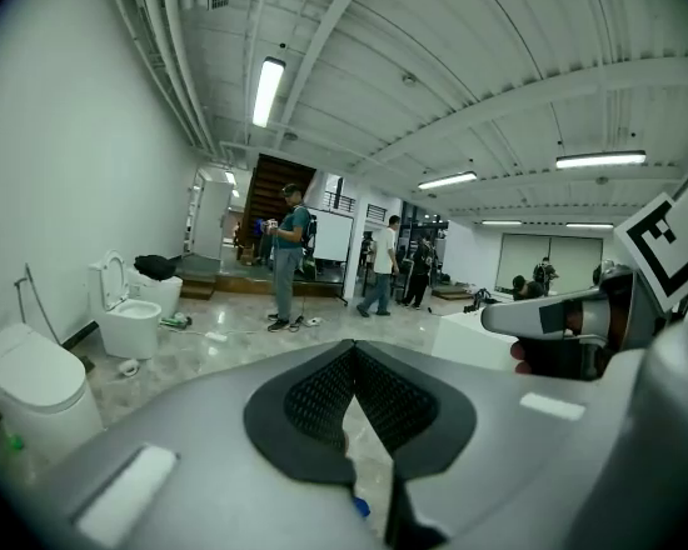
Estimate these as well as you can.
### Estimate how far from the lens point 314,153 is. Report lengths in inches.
100.2 inches

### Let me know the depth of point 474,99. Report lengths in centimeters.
98.7 centimeters

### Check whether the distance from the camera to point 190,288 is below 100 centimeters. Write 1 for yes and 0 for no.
0

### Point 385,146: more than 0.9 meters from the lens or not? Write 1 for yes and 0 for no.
1

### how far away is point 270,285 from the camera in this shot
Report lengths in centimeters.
288.5 centimeters

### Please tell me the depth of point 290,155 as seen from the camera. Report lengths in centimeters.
254.2 centimeters

